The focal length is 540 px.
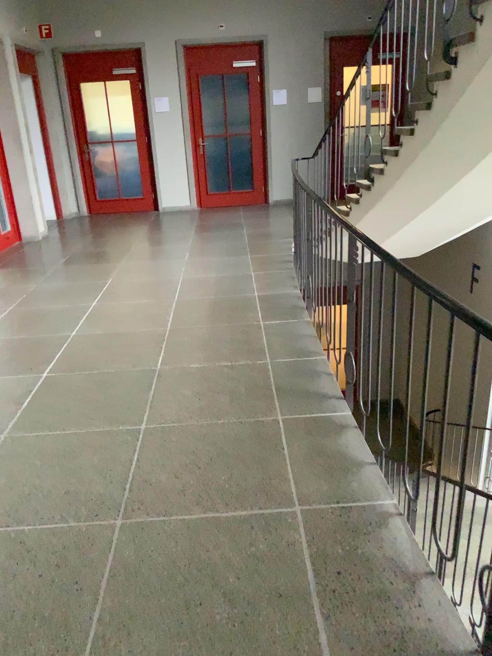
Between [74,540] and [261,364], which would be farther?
[261,364]

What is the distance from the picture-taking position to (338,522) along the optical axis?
2018mm

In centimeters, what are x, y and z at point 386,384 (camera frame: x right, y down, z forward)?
(58, 26, 222)

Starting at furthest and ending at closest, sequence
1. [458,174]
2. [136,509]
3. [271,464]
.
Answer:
[458,174]
[271,464]
[136,509]

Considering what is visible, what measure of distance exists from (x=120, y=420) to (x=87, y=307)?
1915mm

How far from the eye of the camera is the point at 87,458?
2473 millimetres

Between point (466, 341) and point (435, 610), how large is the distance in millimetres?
833

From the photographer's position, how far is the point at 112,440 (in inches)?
103

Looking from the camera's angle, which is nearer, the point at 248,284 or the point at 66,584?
the point at 66,584

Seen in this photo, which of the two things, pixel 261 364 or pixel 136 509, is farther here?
pixel 261 364

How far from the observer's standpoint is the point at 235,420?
9.01 feet

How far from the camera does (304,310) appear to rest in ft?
13.5

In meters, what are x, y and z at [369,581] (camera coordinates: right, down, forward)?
(0.40, 0.85, 1.76)

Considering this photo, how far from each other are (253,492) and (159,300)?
2.64m

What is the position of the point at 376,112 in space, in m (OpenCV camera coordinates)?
(1.03, -1.63, 4.24)

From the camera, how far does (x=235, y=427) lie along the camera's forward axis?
8.79ft

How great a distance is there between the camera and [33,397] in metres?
3.06

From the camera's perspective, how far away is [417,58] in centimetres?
341

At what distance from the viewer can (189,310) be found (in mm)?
4309

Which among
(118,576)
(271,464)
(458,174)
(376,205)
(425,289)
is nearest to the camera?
(425,289)

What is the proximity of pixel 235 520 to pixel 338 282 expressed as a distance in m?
1.44

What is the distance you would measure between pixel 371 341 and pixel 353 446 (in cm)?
50

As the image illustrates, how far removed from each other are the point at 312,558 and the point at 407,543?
35 cm
